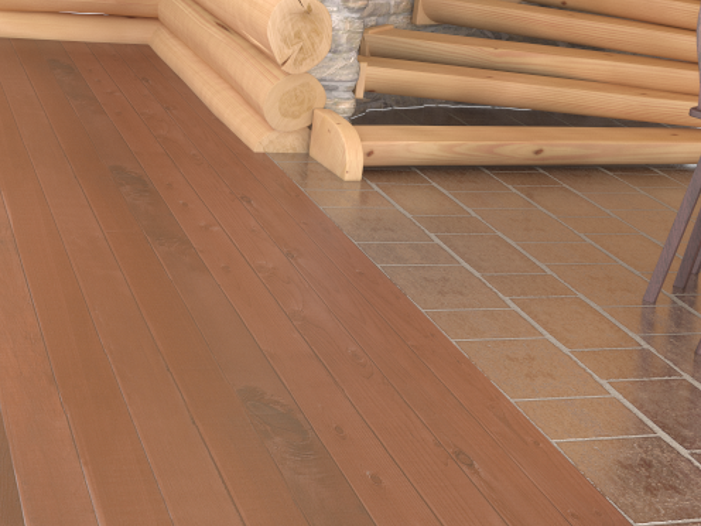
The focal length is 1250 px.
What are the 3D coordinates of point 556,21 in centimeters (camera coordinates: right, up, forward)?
(132, 154, 822)

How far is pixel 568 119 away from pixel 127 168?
366cm

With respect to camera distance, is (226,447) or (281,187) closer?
(226,447)

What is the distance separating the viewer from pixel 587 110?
25.6 feet

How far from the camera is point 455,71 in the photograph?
7643 millimetres

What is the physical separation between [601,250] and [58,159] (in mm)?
2813

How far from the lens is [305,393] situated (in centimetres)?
424

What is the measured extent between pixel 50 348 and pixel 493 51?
14.5 ft

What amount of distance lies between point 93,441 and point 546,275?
2616 millimetres

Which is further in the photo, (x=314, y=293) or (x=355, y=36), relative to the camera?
(x=355, y=36)

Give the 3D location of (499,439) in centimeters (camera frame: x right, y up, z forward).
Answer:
(49, -58, 409)

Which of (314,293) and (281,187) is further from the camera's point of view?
(281,187)

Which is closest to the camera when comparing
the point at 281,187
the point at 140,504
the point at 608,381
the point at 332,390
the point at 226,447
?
the point at 140,504

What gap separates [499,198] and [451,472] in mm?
3173

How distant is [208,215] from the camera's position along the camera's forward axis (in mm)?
5942

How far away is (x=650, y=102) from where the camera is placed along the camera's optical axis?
7814 millimetres

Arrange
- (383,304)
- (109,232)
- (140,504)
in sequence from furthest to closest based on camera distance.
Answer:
(109,232) → (383,304) → (140,504)

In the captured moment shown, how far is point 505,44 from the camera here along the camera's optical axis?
26.7 ft

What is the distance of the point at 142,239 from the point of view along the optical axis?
5.51 meters

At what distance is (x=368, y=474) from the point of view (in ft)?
12.3

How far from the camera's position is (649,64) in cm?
804

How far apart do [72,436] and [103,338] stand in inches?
29.7

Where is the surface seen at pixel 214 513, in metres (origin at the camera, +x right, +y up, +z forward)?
(-0.38, -0.70, 3.44)
